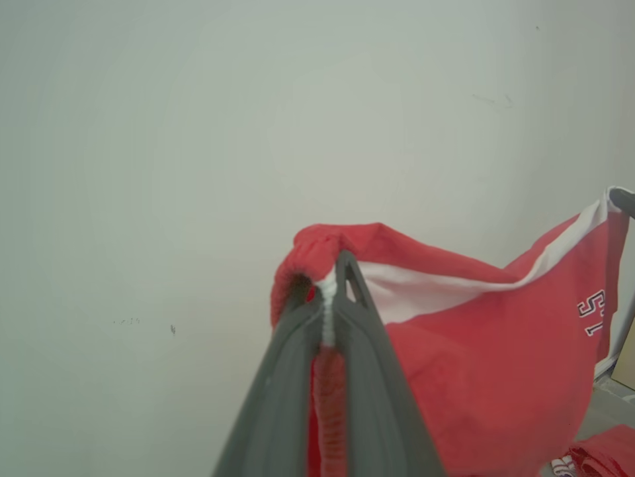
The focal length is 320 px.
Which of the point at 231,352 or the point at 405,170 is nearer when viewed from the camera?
the point at 231,352

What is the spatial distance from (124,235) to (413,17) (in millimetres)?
379

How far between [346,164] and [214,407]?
0.306m

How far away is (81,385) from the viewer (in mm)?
273

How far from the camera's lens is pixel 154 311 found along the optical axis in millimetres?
295

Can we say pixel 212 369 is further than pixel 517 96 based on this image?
No

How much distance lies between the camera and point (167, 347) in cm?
30.6

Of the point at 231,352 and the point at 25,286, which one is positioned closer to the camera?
the point at 25,286

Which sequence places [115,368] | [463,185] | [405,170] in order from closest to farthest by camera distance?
[115,368], [405,170], [463,185]

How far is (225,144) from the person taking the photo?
29.2cm

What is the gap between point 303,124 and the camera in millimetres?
323

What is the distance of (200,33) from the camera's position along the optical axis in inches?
10.30

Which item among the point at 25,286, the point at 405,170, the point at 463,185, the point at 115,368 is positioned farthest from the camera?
the point at 463,185

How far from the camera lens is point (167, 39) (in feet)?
0.827

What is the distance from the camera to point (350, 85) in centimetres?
33.8

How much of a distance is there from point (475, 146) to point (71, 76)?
473mm

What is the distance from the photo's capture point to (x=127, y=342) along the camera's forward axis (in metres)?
0.287

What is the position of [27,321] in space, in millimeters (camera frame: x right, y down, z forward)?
(-231, 66, 246)

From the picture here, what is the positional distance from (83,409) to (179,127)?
26.5cm

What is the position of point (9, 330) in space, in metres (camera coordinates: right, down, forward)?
(-0.241, 0.072, 0.241)

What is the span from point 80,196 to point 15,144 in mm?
52

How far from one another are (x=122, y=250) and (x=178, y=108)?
12.8cm

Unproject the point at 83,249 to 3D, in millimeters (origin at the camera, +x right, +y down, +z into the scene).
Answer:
(-190, 9, 258)
